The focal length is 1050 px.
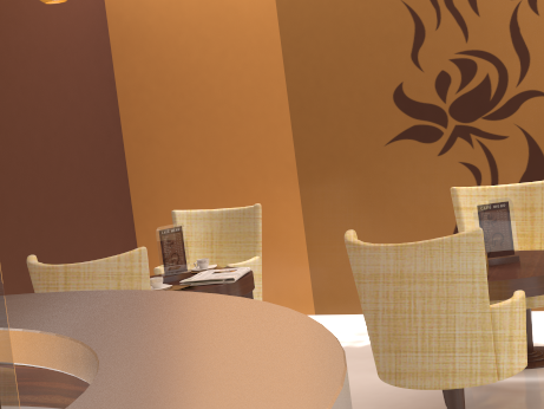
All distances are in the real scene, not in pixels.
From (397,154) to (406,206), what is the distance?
363 mm

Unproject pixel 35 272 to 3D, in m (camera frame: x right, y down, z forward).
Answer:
(-1.20, 0.34, 5.30)

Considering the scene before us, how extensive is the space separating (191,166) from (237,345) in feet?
19.0

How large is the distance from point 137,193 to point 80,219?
0.66 metres

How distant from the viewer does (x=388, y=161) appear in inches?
285

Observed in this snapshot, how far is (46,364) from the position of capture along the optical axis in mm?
2748

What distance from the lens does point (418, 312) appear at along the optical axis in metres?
4.42

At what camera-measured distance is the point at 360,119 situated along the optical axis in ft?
24.0

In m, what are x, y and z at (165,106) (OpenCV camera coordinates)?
(-0.82, -0.76, 8.07)

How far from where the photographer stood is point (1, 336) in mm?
1386

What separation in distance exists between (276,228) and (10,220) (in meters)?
1.93

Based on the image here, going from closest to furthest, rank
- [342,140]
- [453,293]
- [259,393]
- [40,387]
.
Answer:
[259,393] < [40,387] < [453,293] < [342,140]

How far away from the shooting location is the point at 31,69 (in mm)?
7391

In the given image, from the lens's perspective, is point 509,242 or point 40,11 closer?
point 509,242

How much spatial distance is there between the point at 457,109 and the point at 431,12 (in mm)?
668

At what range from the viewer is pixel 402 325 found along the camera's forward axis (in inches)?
176

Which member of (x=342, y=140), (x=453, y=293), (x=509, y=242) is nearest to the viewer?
(x=453, y=293)

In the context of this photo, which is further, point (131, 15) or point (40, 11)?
point (131, 15)

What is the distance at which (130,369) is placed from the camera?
7.15 feet

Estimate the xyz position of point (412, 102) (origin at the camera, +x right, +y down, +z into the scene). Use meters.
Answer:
(0.95, -0.69, 7.11)

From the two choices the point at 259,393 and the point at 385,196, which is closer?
the point at 259,393

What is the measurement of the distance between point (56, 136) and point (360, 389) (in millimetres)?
3066

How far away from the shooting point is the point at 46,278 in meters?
5.24
